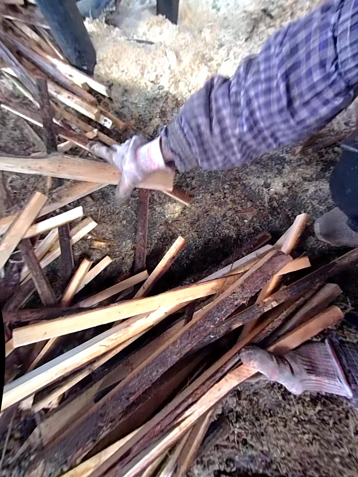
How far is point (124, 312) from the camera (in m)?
0.259
